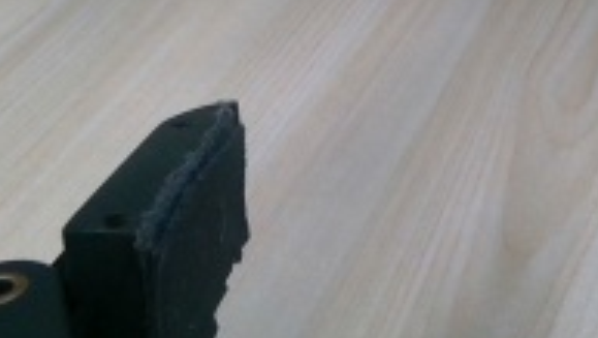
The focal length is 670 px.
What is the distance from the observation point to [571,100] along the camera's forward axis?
18.6 centimetres

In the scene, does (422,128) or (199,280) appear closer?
(199,280)

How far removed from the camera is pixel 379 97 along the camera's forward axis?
191mm

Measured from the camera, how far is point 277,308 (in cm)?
16.0

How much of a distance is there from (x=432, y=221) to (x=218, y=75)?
76mm

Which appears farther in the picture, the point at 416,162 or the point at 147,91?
the point at 147,91

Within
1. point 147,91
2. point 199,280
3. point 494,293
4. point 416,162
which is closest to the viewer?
point 199,280

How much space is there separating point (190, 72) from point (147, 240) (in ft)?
0.449

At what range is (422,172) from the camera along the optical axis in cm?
17.7

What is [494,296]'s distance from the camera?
156 mm

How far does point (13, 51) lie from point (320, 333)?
12.7cm

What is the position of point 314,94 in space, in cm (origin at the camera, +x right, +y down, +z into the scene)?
(0.5, -2.1, 19.4)

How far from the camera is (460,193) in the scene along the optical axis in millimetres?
172

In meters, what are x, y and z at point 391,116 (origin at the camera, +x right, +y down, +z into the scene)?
(0.026, -0.015, 0.187)

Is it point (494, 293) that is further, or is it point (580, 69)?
point (580, 69)

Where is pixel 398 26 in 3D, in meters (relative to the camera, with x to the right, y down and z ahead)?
(0.031, -0.045, 0.207)

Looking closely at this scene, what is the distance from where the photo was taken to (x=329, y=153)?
7.16 inches

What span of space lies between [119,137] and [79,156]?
0.011m

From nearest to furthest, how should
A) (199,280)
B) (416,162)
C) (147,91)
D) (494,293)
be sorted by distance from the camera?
1. (199,280)
2. (494,293)
3. (416,162)
4. (147,91)

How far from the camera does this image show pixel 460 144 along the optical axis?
0.180 m

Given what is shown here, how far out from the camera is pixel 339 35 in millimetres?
206

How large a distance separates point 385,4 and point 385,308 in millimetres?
101

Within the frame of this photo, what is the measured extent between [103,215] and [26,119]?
13.6cm
